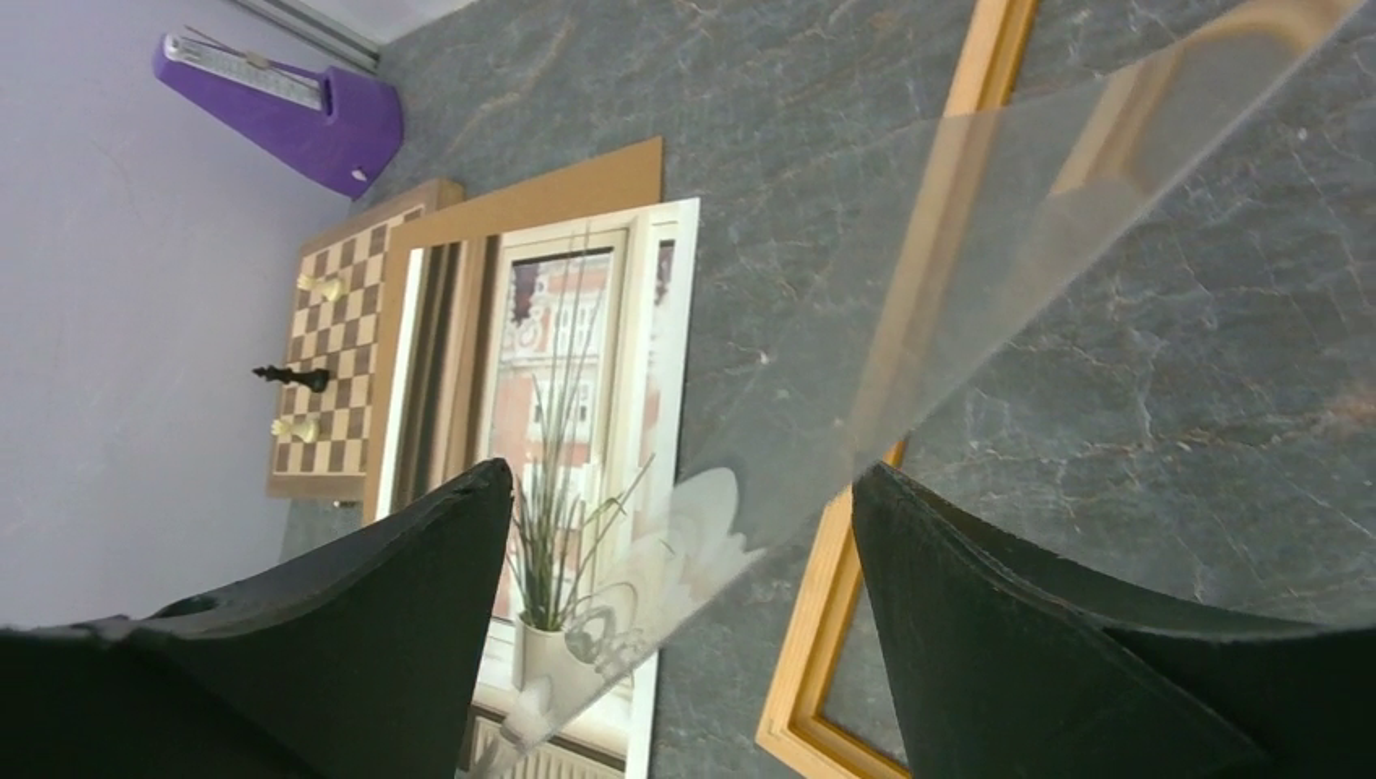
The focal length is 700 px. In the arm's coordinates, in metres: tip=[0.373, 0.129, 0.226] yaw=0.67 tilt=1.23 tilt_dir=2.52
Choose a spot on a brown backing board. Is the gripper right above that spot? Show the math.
Brown backing board: at (614, 182)
Spot straight below the gripper: (980, 522)
Offset right in the picture ≈ -0.221 m
Offset up in the picture ≈ 0.248 m
Picture right, in the arm's axes = (cos(yaw), sin(yaw)) = (cos(0.67), sin(0.67)) = (0.784, 0.621)
Picture up, in the arm's axes = (-sin(yaw), cos(yaw)) = (-0.621, 0.784)
Move = offset right × picture right + offset up × picture up = -0.221 × (0.784, 0.621) + 0.248 × (-0.621, 0.784) = (-0.327, 0.057) m
New position = tip + move = (0.373, 0.129) + (-0.327, 0.057) = (0.046, 0.186) m
Distance to move = √((-0.327)² + 0.057²) = 0.332 m
Lined up (within 0.02 m)? 0.332 ≥ 0.02, so no
